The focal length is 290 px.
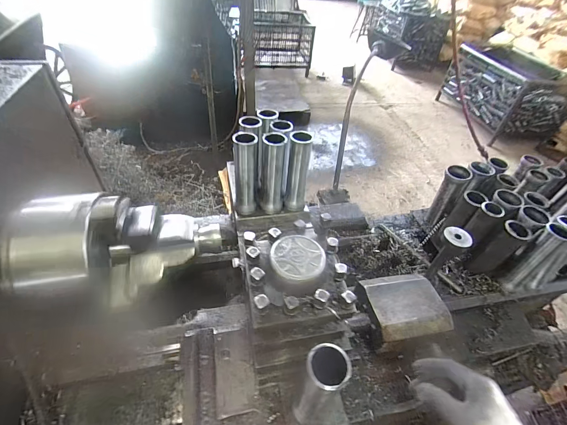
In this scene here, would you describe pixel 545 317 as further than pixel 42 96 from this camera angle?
Yes

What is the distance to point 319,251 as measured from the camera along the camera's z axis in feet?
1.434

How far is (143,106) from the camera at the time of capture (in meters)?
2.239

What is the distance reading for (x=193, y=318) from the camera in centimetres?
60.5

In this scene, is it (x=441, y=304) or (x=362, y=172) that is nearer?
(x=441, y=304)

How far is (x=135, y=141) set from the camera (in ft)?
7.580

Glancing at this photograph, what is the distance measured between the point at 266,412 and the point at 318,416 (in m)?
0.085

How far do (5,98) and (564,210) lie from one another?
1219 millimetres

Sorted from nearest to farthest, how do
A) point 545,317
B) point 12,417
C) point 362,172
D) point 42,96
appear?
point 12,417 → point 42,96 → point 545,317 → point 362,172

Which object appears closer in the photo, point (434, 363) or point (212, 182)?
point (434, 363)

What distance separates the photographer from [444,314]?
1.679ft

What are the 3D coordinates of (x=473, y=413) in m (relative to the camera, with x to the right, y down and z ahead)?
(0.224, 0.237, 0.344)

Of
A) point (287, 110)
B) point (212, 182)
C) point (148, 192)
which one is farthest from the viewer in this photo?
point (287, 110)

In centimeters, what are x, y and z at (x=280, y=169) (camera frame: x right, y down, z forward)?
(-0.6, -9.7, 65.6)

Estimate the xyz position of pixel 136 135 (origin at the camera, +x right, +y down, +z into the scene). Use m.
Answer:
(-1.160, -0.606, 2.303)

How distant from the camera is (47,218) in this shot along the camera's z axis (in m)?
0.426

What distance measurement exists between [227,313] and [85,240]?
0.310 m

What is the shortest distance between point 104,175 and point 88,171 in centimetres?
65.0

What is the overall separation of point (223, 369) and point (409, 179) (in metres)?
2.209

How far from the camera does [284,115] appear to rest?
265.5cm

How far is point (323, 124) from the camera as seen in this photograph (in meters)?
2.810

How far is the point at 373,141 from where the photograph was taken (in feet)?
8.350

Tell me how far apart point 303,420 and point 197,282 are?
1.368ft
